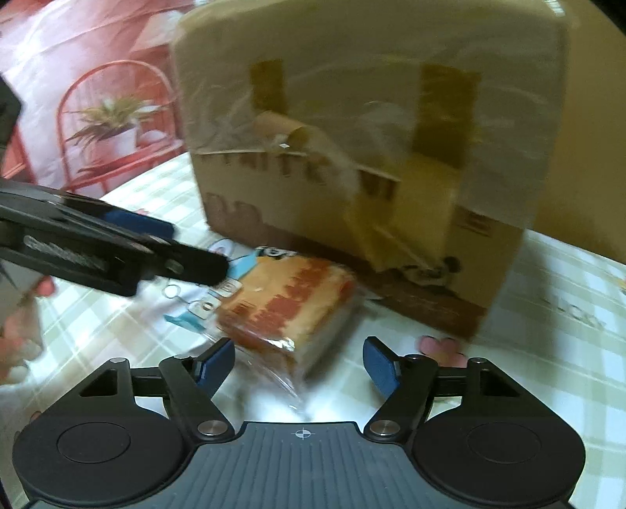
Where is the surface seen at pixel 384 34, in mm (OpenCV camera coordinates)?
(41, -121, 108)

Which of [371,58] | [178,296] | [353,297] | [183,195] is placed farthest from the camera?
[183,195]

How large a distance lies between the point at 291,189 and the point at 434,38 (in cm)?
14.8

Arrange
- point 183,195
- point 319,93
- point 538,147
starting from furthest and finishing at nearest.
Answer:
point 183,195
point 319,93
point 538,147

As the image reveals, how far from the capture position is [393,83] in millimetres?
125

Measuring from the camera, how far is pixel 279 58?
0.147 m

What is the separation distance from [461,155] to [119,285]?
0.611ft

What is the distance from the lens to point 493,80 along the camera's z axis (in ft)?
0.308

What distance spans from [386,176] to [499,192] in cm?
6.7

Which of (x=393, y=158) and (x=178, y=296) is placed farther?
(x=178, y=296)

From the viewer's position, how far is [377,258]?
0.651ft

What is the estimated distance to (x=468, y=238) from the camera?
154 mm

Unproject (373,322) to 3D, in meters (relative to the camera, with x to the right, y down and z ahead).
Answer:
(0.053, 0.038, 0.218)

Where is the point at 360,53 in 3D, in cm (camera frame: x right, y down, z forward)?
(3.0, -11.7, 12.2)

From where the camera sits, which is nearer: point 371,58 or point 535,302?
point 371,58

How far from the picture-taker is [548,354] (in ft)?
0.563

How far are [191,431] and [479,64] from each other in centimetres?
17.6

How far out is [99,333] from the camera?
0.711 feet

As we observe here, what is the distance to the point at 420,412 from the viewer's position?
64 mm

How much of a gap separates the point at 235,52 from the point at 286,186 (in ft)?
0.365

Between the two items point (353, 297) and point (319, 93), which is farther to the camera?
point (353, 297)

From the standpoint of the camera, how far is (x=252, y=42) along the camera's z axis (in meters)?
0.147

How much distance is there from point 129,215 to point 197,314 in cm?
9.7
